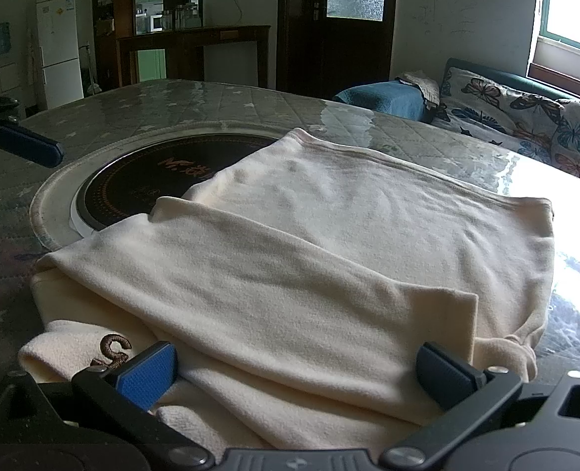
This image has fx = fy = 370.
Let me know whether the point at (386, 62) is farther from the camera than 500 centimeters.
nope

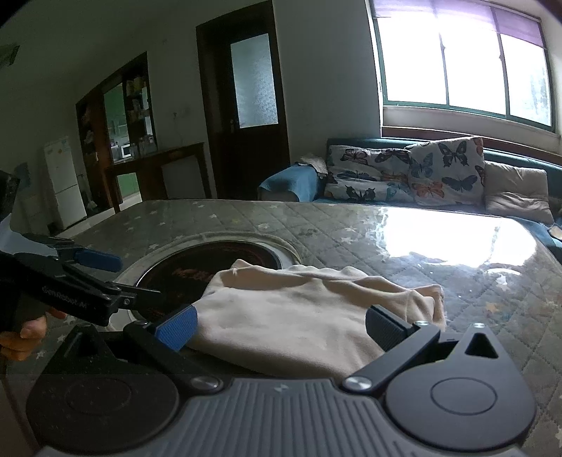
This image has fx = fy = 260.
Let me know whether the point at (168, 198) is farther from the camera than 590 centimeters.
nope

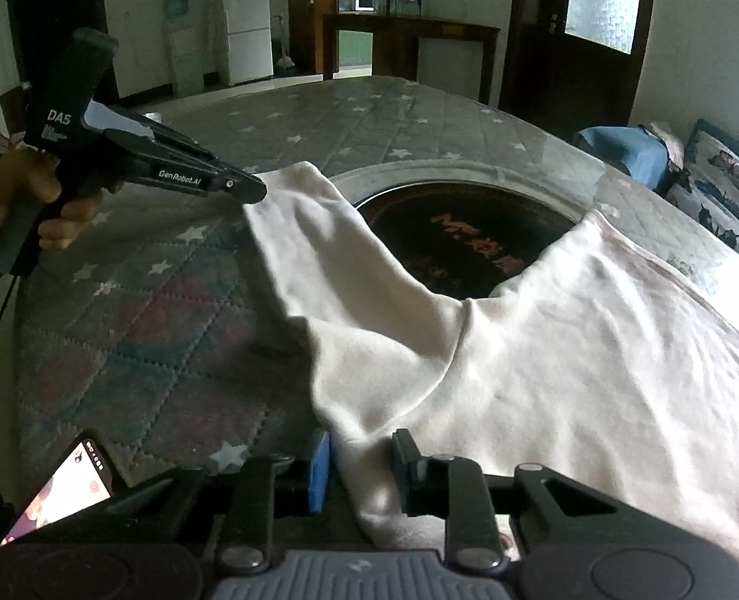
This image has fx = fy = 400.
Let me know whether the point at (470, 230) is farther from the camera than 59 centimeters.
nope

